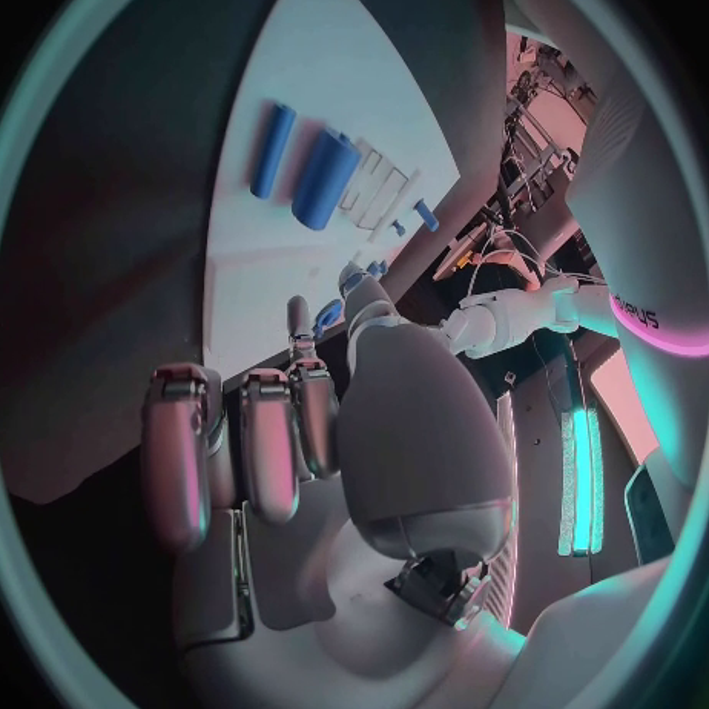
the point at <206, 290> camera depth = 14.8 cm.
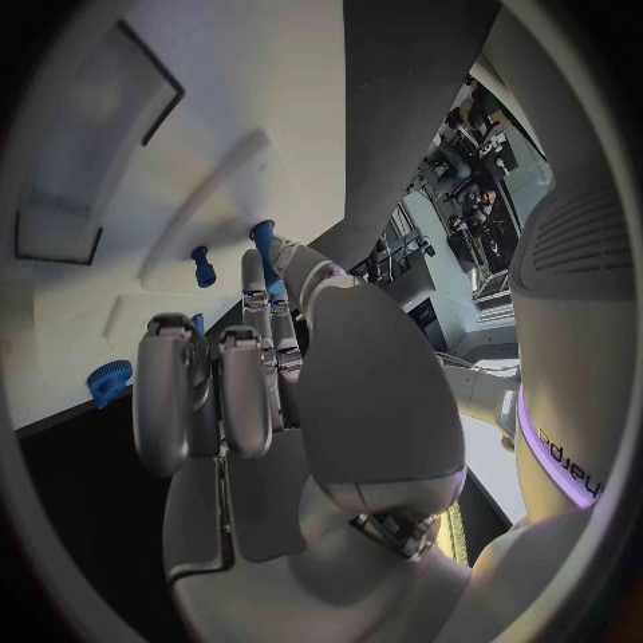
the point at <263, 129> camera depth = 6.6 cm.
